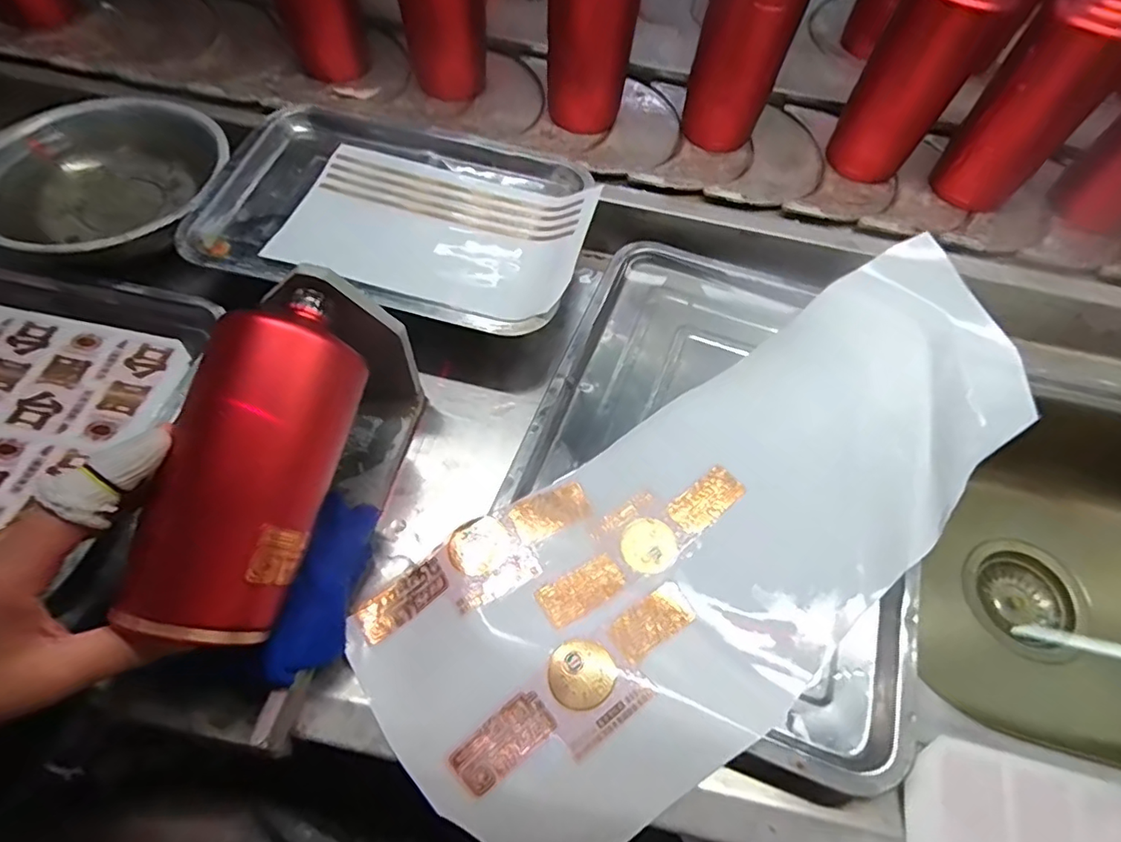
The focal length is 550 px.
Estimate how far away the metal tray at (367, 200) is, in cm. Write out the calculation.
Opposite edges: (218, 176), (577, 261)
Physical size ≈ 32.0 cm
Size in pixels = √((577 - 218)² + (261 - 176)²) = 369 px
Depth = focal length × physical size / size in pixels = 550 × 32.0 / 369 = 47.7 cm
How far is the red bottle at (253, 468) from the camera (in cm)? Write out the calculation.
Opposite edges: (313, 290), (183, 641)
Physical size ≈ 20.4 cm
Size in pixels = √((313 - 183)² + (641 - 290)²) = 374 px
Depth = focal length × physical size / size in pixels = 550 × 20.4 / 374 = 30.0 cm
